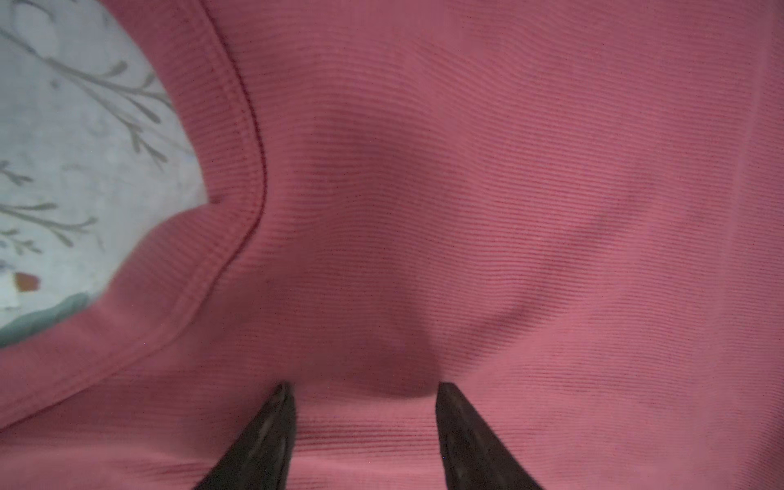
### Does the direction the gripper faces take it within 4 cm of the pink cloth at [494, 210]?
no

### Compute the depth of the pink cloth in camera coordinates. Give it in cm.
about 8.8 cm

